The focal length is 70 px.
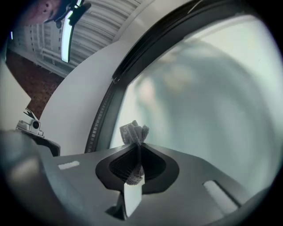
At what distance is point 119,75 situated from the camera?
1.112ft

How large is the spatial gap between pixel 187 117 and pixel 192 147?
0.05 m

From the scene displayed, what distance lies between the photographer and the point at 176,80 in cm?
13.8

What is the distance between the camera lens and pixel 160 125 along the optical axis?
0.422 feet

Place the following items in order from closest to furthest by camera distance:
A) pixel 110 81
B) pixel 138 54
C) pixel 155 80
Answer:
pixel 155 80, pixel 138 54, pixel 110 81

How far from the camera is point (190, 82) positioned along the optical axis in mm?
108

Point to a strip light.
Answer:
(68, 37)

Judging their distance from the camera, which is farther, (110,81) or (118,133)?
(110,81)

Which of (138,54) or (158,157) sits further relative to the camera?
(138,54)

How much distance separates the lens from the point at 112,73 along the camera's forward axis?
0.49 metres

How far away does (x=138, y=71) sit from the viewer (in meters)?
0.34

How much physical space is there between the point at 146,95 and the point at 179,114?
0.13 meters

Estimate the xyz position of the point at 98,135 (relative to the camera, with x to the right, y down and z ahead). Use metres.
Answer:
(-0.167, 0.095, 0.229)

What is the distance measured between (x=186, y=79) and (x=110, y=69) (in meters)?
0.58

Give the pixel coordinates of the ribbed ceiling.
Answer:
[101, 22]

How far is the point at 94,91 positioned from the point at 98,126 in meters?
0.25

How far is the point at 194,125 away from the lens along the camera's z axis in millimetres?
83

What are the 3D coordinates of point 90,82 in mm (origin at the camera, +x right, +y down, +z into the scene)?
(-323, -186, 350)

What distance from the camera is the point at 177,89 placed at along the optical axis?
12.8 cm
